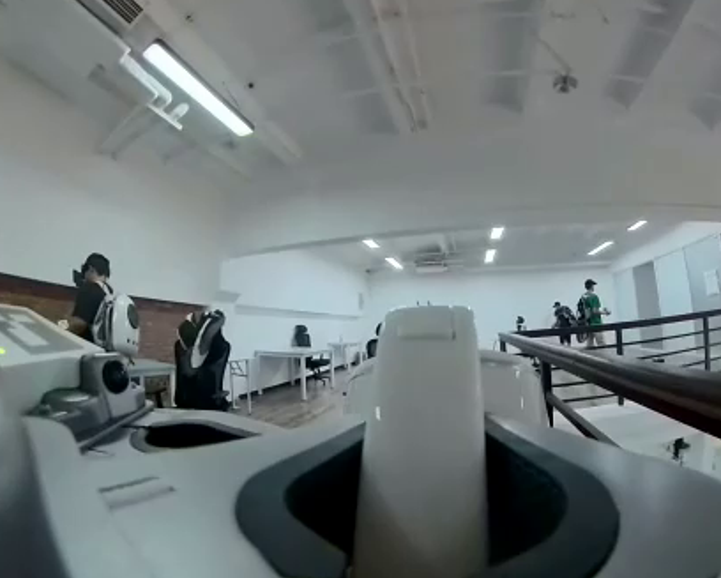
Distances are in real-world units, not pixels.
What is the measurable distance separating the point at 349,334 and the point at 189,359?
15.145ft

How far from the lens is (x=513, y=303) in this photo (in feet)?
16.931

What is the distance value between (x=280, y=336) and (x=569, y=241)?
20.206 feet

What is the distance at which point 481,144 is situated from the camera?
2.439 metres

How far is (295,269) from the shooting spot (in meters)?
5.167

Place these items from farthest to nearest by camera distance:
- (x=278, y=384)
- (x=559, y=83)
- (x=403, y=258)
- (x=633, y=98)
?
(x=403, y=258), (x=278, y=384), (x=633, y=98), (x=559, y=83)

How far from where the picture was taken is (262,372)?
14.432ft

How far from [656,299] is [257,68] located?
767.3 centimetres

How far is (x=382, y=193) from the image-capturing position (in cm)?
283.4

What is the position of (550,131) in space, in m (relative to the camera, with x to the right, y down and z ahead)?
(1.986, -1.769, 2.134)

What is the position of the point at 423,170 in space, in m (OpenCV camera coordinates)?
(0.639, -1.296, 2.674)

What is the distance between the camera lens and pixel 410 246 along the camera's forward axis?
18.118 feet

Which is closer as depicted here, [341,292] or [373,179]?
[373,179]

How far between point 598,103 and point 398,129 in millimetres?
2432

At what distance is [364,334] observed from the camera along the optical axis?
6548 mm

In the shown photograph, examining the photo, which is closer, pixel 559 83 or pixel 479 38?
pixel 559 83

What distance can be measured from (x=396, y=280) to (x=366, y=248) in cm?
115.3

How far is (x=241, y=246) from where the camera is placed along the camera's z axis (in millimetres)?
3574

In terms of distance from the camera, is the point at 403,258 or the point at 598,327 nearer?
the point at 598,327

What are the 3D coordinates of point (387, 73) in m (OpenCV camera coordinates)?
(0.142, -1.926, 1.988)

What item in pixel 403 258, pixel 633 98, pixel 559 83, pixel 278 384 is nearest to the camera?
pixel 559 83

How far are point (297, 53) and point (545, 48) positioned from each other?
2200 mm

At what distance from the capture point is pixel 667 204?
1545 millimetres
